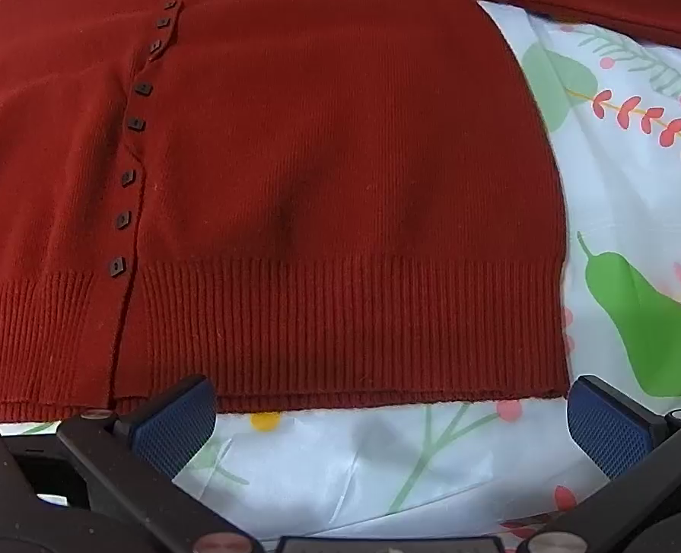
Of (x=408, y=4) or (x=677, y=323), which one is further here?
(x=408, y=4)

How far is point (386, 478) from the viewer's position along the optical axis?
22.5 cm

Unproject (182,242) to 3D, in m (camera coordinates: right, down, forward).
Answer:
(-0.079, -0.017, 0.279)

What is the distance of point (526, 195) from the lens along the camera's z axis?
278 millimetres

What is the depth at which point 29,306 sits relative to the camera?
266 millimetres

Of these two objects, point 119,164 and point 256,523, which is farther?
point 119,164

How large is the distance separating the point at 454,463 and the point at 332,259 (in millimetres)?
109

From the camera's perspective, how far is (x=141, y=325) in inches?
10.24

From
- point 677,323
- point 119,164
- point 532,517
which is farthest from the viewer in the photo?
point 119,164

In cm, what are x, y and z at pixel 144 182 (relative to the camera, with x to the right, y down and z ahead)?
(-10.9, -5.1, 30.2)

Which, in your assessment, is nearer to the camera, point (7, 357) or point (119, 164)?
point (7, 357)

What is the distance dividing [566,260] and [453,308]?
0.064 metres

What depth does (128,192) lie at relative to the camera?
0.972 ft

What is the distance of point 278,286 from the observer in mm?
266

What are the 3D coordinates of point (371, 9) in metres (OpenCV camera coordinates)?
(0.019, -0.184, 0.364)

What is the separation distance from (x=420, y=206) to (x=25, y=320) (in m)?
0.211

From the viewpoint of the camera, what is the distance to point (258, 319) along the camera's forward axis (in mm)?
258

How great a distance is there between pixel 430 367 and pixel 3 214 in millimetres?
257

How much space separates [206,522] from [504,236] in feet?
0.755

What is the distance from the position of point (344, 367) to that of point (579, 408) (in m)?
0.131

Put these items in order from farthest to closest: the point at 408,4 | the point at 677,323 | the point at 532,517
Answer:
the point at 408,4, the point at 677,323, the point at 532,517

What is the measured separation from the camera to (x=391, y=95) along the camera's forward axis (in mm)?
315

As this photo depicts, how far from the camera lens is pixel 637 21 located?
1.137 feet
